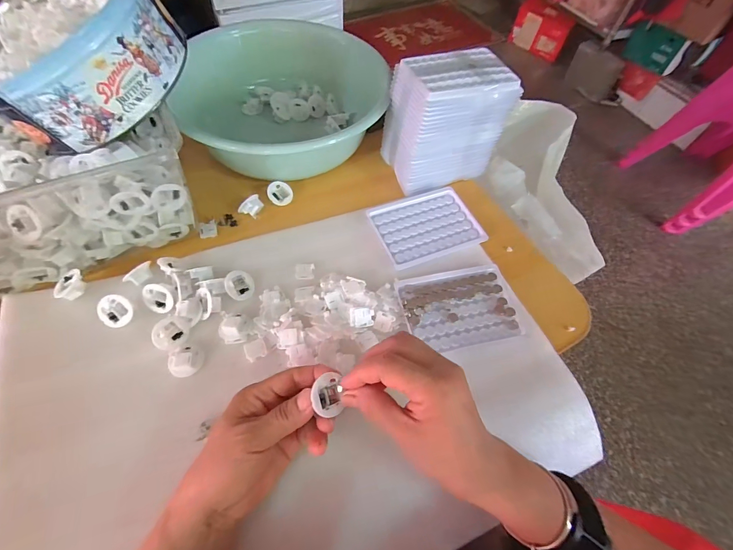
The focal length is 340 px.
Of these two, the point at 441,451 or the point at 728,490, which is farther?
the point at 728,490

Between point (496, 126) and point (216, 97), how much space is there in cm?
41.7

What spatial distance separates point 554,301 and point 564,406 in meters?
0.123

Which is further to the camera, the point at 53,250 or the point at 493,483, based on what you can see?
the point at 53,250

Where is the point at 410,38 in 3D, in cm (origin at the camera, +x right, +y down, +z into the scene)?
(25.9, -138.1, 201.4)

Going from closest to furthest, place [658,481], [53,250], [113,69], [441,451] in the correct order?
[441,451], [113,69], [53,250], [658,481]

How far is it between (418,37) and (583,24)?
0.948 m

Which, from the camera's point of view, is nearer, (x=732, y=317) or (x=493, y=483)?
(x=493, y=483)

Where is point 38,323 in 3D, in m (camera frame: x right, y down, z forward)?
(-0.321, 0.048, 0.337)

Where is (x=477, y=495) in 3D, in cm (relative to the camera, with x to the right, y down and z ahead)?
(7.5, 14.9, 23.2)

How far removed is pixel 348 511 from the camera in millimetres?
296

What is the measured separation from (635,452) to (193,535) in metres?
1.228

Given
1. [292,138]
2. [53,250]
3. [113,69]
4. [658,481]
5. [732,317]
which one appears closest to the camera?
[113,69]

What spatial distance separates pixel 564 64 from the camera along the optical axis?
214.8 centimetres

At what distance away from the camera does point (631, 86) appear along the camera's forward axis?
199.0 centimetres

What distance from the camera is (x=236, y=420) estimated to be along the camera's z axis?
260 mm

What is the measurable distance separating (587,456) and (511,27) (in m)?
2.737

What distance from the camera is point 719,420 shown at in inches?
42.50

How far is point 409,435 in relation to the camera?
0.757 feet

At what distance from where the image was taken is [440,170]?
472mm

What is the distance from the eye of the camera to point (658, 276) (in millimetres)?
1372

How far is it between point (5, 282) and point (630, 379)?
148.5 centimetres

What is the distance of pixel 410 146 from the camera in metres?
0.435
